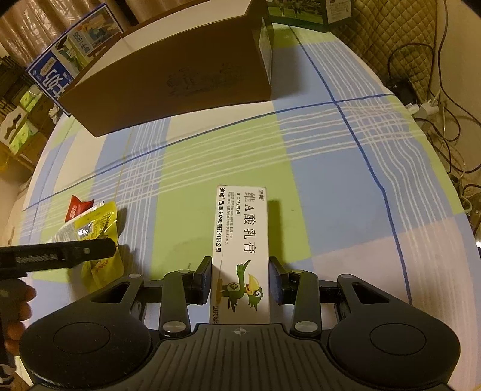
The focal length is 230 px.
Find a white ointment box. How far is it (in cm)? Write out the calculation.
Pixel: (240, 241)
Edges: (212, 254), (268, 254)
Size in the image = 268 − 212 = 56 px
True size ≈ 3.4 cm
Depth = focal length × true size / size in the image = 230 × 3.4 / 56 = 14.0 cm
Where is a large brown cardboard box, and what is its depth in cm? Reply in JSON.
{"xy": [174, 75], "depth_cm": 23.2}
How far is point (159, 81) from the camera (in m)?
0.241
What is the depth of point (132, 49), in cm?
39.7
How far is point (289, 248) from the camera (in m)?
0.179
